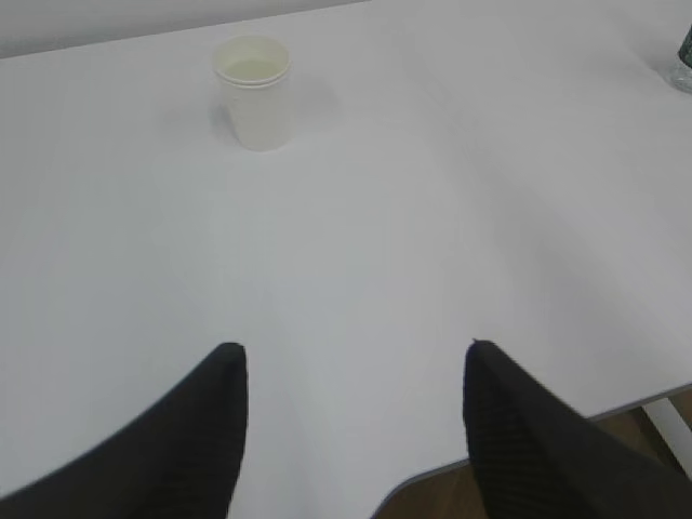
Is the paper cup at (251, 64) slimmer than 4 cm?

no

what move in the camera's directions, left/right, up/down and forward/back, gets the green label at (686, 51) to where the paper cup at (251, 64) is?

46.4 cm left, 4.6 cm down, 9.6 cm back

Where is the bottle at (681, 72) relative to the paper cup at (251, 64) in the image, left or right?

right

